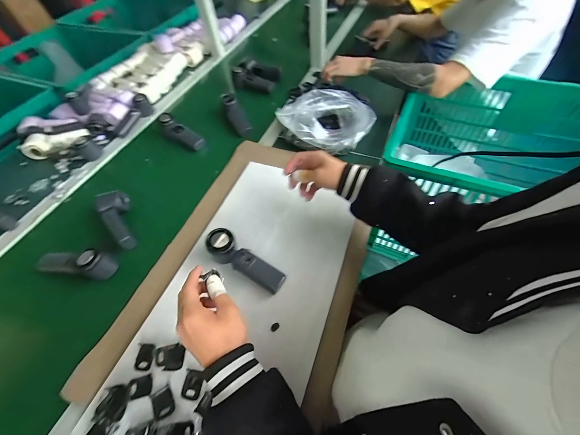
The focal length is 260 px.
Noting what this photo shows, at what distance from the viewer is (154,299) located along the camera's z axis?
0.653m

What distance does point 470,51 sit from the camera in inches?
25.57

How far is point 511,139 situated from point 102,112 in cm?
130.5

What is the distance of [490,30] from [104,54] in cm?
169.3

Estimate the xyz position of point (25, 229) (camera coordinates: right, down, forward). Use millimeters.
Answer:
(-653, 30, 630)

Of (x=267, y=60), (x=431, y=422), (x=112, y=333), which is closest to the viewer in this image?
(x=431, y=422)

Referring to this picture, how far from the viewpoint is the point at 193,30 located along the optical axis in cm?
113.7

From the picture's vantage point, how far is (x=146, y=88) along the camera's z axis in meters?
0.890

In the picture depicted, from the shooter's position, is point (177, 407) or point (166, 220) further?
point (166, 220)

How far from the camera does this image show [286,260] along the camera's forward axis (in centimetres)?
52.1

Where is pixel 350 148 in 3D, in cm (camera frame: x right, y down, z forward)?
(15.6, -17.8, 65.4)

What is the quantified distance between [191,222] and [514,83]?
983 mm

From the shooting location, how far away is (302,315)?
0.511m

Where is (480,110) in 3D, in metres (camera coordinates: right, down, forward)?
(0.599, -0.335, 0.802)

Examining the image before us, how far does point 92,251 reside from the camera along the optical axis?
501 millimetres

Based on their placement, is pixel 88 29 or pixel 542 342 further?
pixel 88 29

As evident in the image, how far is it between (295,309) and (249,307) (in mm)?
91

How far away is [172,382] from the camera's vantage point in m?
0.390

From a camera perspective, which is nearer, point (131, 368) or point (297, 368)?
point (131, 368)

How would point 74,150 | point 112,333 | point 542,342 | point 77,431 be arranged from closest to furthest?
point 542,342
point 77,431
point 112,333
point 74,150

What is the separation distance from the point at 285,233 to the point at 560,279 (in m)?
0.400

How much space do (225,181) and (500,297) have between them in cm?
66.2

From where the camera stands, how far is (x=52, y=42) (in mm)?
1264
